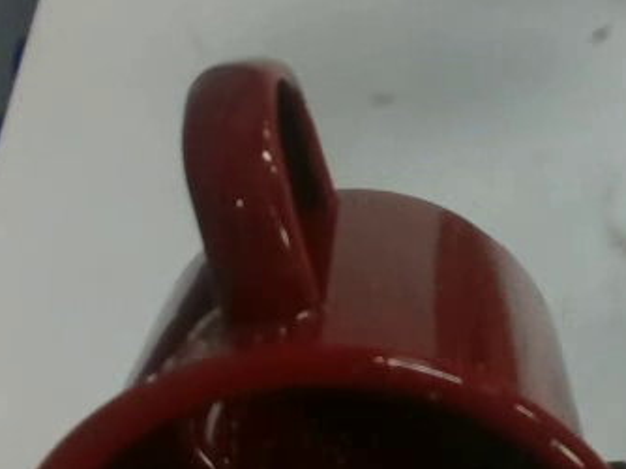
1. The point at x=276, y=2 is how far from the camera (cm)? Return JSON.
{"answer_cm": 46.6}
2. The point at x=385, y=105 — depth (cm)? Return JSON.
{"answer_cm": 44.8}
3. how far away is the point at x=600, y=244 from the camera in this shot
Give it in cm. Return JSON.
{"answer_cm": 41.6}
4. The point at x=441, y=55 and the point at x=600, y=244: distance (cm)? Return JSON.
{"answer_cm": 9.8}
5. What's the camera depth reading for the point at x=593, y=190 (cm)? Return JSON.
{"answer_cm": 42.2}
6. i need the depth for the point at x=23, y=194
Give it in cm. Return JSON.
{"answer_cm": 47.7}
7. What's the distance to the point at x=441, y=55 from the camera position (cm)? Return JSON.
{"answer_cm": 44.8}
